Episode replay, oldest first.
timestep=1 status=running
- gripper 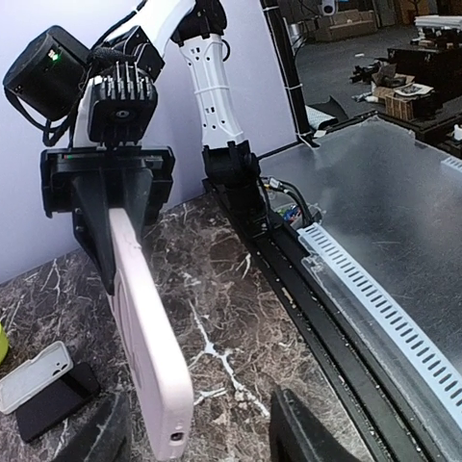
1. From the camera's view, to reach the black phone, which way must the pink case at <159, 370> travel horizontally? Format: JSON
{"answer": "left"}
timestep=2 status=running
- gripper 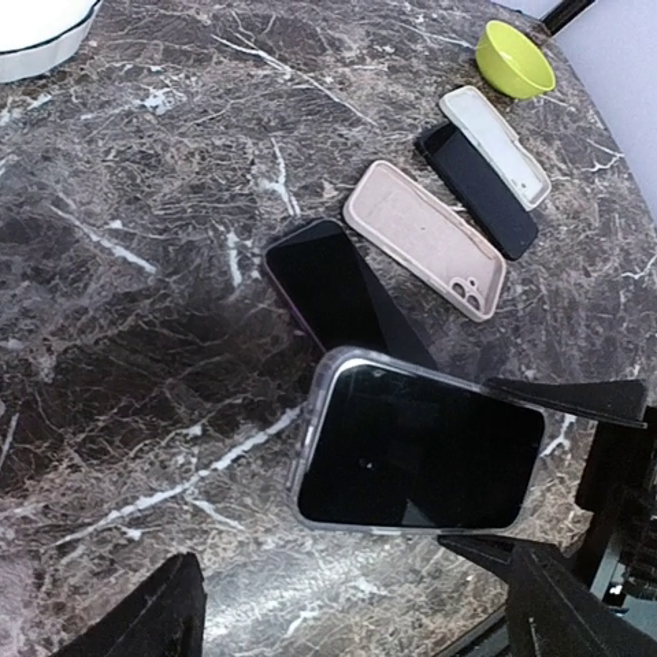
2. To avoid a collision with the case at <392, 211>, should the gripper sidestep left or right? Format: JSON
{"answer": "left"}
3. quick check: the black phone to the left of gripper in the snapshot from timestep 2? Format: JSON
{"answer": false}
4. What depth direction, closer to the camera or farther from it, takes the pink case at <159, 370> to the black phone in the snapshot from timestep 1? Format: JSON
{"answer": "farther"}
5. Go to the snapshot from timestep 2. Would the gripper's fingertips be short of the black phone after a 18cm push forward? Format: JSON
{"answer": true}
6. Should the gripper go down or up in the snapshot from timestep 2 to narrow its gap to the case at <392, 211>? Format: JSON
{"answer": "up"}
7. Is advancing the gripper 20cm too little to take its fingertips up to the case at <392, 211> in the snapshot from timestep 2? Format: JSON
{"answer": true}
